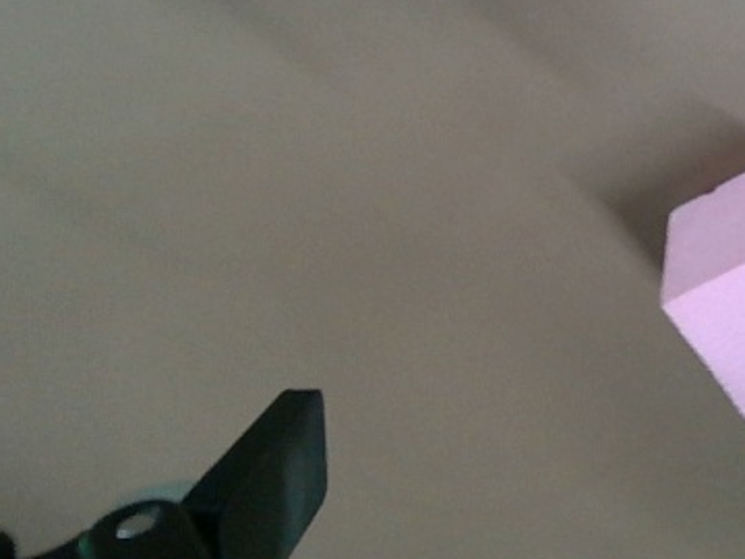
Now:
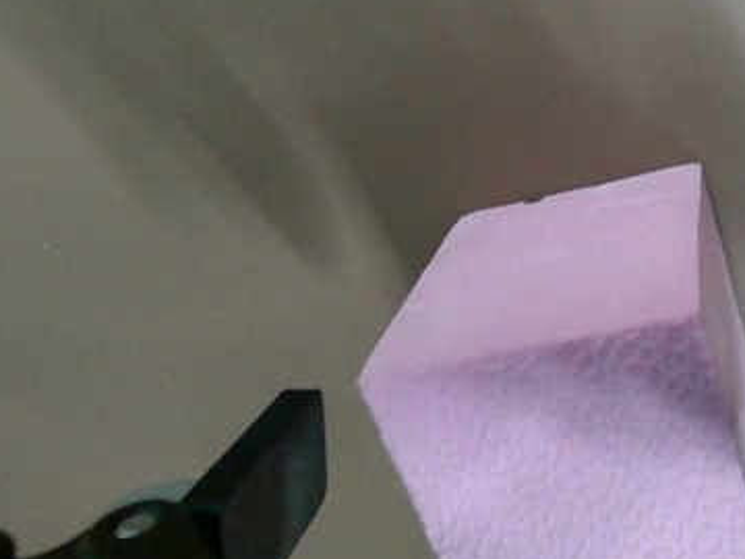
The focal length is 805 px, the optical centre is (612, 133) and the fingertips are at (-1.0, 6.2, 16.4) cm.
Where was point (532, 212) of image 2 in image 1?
[713, 198]
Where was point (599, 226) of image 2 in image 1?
out of view
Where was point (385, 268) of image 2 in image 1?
[637, 255]
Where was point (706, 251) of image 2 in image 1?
out of view
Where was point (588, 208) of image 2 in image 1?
[744, 188]
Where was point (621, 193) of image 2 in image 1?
out of view
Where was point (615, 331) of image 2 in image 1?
out of view
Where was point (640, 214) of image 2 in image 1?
out of view
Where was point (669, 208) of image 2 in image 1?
out of view
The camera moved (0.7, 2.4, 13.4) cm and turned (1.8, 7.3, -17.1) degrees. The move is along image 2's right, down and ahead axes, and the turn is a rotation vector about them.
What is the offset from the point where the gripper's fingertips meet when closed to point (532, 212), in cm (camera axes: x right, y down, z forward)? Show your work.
Match in image 1: (713, 198)
Lens distortion: small
Corrected for the turn = (713, 198) rotated by (-1.8, -7.3, 17.1) degrees = (584, 234)
Disparity in x = 584 - 532 = 52 px
Pixels from centre = 584 - 612 = -28 px
Depth = (focal length * move right - pixels from centre * move ahead) / disparity = (805 * 0.7 - (-28) * 13.4) / 52 = (563.5 - (-375.2)) / 52 = 938.7 / 52 = 18.1 cm
Right of the camera = (x - centre x) * depth / focal length = (532 - 612) * 18.1 / 805 = -1.8 cm
Down from the camera = (y - centre y) * depth / focal length = (212 - 133) * 18.1 / 805 = 1.8 cm
From the fingertips = (right, down, depth) - fingertips = (-1.8, 1.8, 18.1) - (-1.0, 6.2, 16.4) = (-0.8, -4.4, 1.7) cm
Between the fingers? no
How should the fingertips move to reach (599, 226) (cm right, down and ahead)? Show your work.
Match in image 1: out of view, so can't triangulate
Depth by eye ~ 15.5 cm
Right of the camera = (x - centre x) * depth / focal length = (599 - 612) * 15.5 / 805 = -0.3 cm
Down from the camera = (y - centre y) * depth / focal length = (226 - 133) * 15.5 / 805 = 1.8 cm
From the fingertips = (right, down, depth) - fingertips = (-0.3, 1.8, 15.5) - (-1.0, 6.2, 16.4) = (0.7, -4.4, -0.9) cm
Between the fingers? no
